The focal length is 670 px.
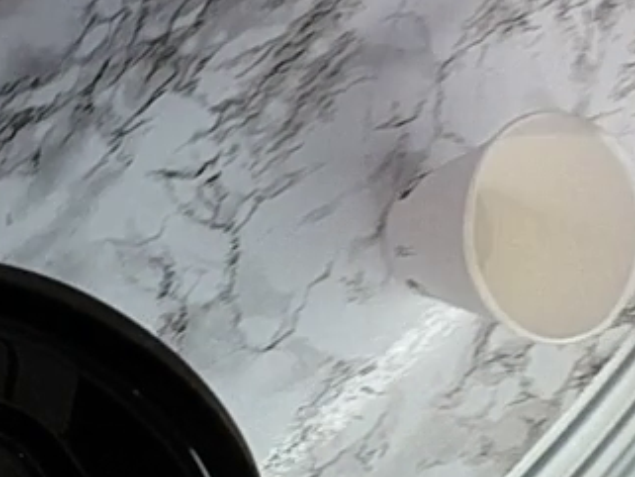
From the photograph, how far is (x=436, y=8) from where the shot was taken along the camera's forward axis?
35.2 cm

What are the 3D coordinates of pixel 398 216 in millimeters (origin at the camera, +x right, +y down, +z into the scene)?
(40, -11, 333)

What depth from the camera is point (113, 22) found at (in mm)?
301

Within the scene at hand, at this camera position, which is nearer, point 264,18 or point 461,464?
point 264,18

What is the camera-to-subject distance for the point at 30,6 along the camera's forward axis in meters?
0.289

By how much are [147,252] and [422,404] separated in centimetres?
16.2

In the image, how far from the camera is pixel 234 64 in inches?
12.54

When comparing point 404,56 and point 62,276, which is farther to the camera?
point 404,56

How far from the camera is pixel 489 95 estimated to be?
0.361 metres

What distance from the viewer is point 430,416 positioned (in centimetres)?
34.6

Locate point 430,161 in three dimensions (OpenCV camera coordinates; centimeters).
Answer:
(6.0, -4.0, 34.8)

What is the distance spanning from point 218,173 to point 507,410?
0.206 m

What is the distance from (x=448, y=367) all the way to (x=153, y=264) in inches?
6.41

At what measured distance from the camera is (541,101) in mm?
372

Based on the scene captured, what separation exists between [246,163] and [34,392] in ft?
0.782

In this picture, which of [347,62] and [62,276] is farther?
[347,62]

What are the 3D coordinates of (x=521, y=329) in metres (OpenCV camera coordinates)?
(0.075, 0.034, 0.239)

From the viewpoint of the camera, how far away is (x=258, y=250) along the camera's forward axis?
32.1 centimetres

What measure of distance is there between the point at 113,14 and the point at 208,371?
0.587 ft

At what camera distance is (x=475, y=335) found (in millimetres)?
355

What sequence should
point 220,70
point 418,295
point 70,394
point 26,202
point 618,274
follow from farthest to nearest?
point 418,295
point 220,70
point 26,202
point 618,274
point 70,394

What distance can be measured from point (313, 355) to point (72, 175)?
0.145m

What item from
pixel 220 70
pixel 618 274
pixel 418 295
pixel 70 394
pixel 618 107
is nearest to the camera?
pixel 70 394
